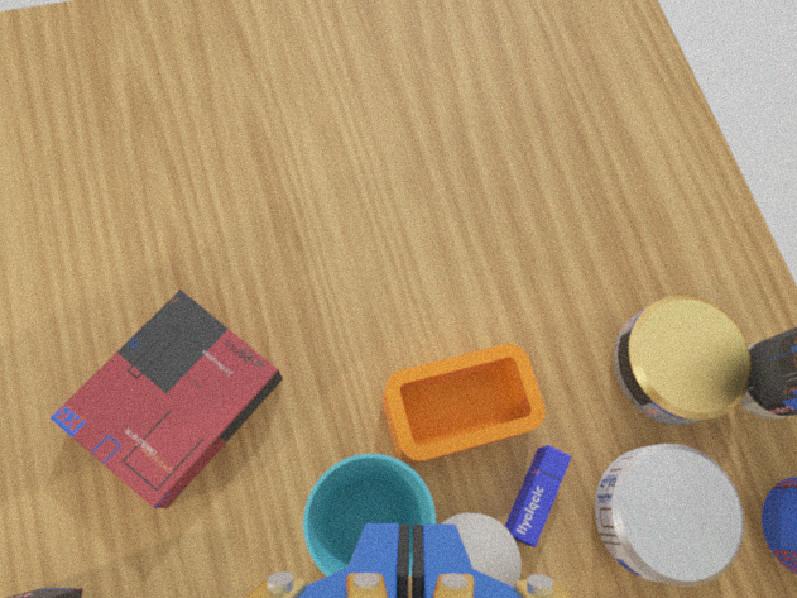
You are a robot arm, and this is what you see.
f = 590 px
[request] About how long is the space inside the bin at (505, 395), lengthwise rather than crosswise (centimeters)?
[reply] 7.7 centimeters
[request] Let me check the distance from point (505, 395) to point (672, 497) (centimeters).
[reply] 11.9 centimeters
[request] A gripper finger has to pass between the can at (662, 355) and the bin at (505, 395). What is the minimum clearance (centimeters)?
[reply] 6.7 centimeters
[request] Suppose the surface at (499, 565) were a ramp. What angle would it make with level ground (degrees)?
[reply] 21°
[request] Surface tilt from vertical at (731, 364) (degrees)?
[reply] 90°
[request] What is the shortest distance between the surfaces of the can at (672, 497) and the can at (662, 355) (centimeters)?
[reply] 1.8 centimeters
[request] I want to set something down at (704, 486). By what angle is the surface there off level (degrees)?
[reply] 0°
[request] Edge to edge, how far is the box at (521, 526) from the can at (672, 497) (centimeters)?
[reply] 2.9 centimeters
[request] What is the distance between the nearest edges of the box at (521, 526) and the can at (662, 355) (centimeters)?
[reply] 6.4 centimeters
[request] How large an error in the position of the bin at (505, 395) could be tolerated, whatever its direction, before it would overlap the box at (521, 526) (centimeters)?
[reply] 1.4 centimeters
